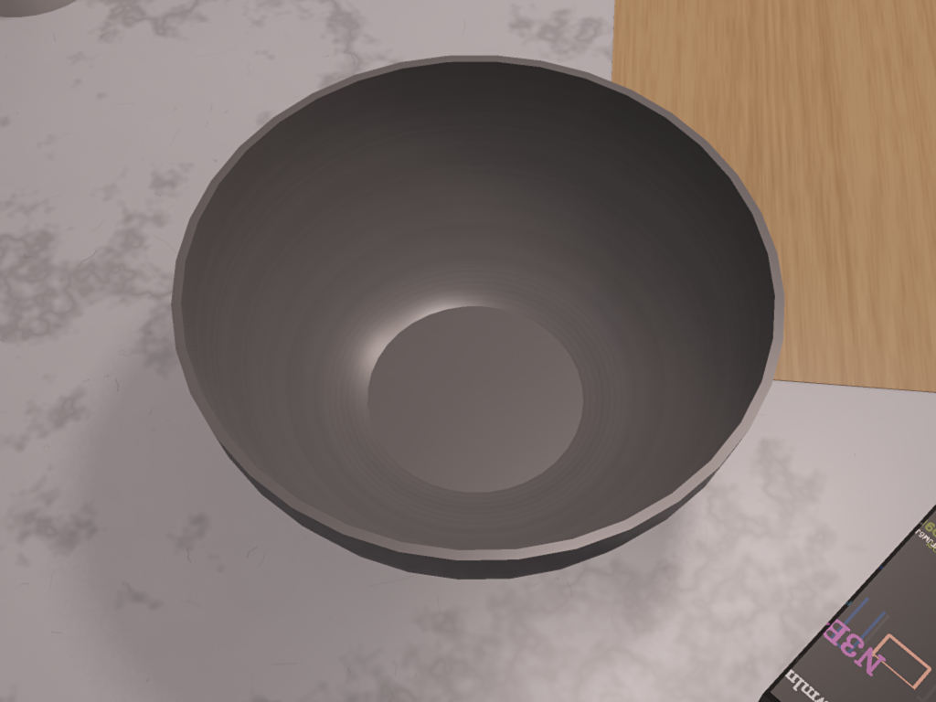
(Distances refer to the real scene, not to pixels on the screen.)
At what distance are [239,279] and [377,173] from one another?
66mm

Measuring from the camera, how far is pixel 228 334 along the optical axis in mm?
457

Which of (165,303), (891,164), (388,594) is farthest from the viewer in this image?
(891,164)

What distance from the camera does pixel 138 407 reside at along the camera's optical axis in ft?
1.61

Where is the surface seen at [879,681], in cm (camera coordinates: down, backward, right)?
(5.4, -23.0, 6.8)

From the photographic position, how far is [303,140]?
474 mm

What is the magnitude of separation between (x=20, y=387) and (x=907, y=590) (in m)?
0.35

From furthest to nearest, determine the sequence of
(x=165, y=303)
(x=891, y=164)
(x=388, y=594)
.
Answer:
(x=891, y=164)
(x=165, y=303)
(x=388, y=594)

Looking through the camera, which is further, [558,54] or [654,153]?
[558,54]

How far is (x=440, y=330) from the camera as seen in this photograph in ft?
1.65

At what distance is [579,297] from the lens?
50.5 cm

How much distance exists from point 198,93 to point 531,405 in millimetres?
199

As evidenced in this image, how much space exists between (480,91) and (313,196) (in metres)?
0.07

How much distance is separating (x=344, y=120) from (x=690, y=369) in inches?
5.74

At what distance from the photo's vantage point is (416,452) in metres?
0.48

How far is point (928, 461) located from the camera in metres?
0.48

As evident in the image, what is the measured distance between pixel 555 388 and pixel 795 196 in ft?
0.43

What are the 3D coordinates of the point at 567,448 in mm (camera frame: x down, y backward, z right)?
(33, -478, 34)

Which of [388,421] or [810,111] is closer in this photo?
[388,421]

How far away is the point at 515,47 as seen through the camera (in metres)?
0.58

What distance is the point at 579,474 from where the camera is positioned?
1.539 ft

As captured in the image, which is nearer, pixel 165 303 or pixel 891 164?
pixel 165 303

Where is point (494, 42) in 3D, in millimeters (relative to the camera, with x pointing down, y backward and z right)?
(-129, -585, 11)
